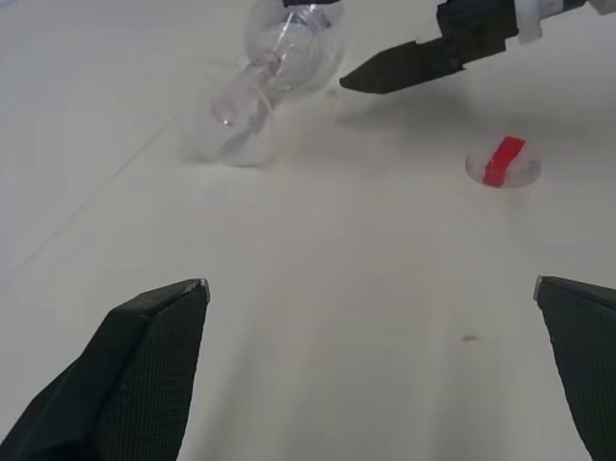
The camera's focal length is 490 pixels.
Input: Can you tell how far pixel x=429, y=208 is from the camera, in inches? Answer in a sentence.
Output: Along the camera's viewing axis, pixel x=429, y=208 is 10.2 inches out.
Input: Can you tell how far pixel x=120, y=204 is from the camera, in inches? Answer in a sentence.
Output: Along the camera's viewing axis, pixel x=120, y=204 is 11.5 inches out.
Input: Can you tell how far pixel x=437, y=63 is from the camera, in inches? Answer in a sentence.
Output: Along the camera's viewing axis, pixel x=437, y=63 is 10.6 inches out.
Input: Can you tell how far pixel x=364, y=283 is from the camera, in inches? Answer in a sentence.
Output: Along the camera's viewing axis, pixel x=364, y=283 is 8.9 inches out.
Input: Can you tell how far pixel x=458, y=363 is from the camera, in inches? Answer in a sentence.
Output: Along the camera's viewing axis, pixel x=458, y=363 is 7.4 inches out.
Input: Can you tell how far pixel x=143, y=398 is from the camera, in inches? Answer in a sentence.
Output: Along the camera's viewing axis, pixel x=143, y=398 is 2.8 inches out.
